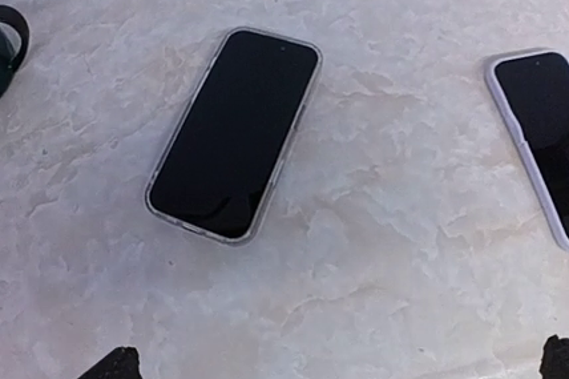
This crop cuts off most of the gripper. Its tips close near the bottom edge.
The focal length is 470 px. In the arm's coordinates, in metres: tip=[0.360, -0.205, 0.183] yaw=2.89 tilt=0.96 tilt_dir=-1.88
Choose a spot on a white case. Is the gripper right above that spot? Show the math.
White case: pixel (543, 194)
Going straight down, the gripper lands at: (319, 377)
Offset right in the picture ≈ 0.147 m
Offset up in the picture ≈ 0.106 m
Picture right, in the arm's axes = (cos(yaw), sin(yaw)) = (cos(2.89), sin(2.89)) = (-0.969, 0.249)
Picture up, in the arm's axes = (-sin(yaw), cos(yaw)) = (-0.249, -0.969)
Move = offset right × picture right + offset up × picture up = 0.147 × (-0.969, 0.249) + 0.106 × (-0.249, -0.969) = (-0.169, -0.066) m
New position = tip + move = (0.360, -0.205) + (-0.169, -0.066) = (0.191, -0.271) m
Distance to move = √((-0.169)² + (-0.066)²) = 0.181 m
Lined up (within 0.02 m)? 0.181 ≥ 0.02, so no
